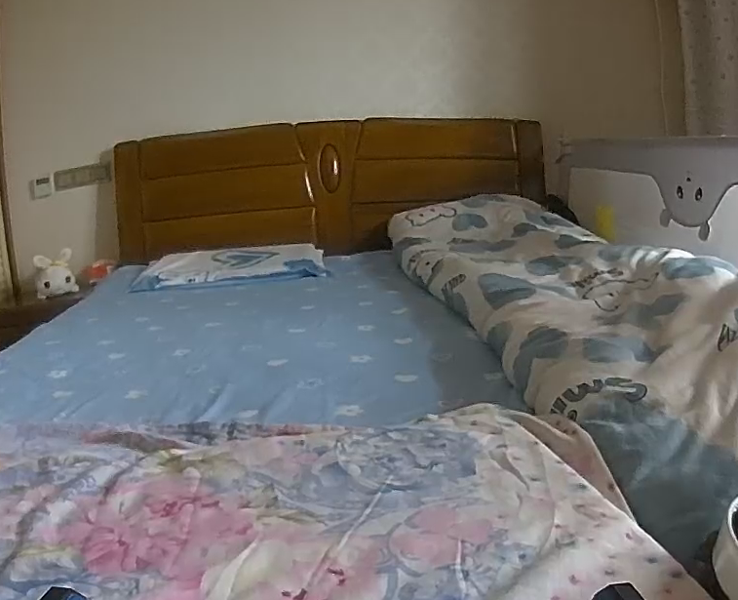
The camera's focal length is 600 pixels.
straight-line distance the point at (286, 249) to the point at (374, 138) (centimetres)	58
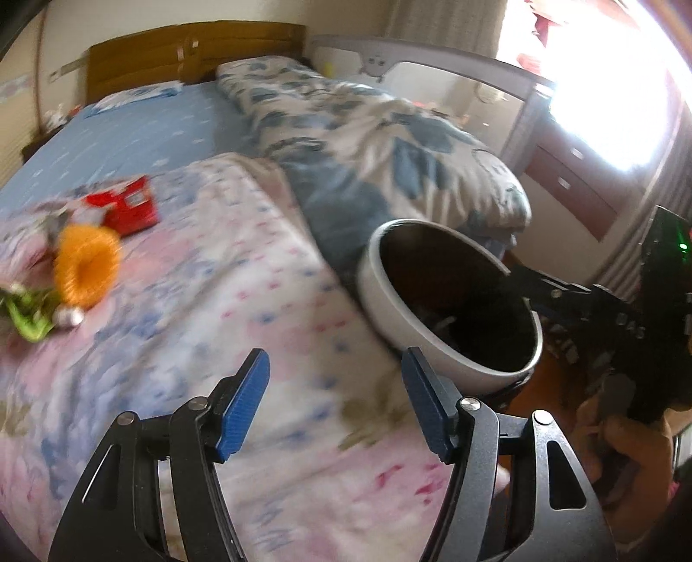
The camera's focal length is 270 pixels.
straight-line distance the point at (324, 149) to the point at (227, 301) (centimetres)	28
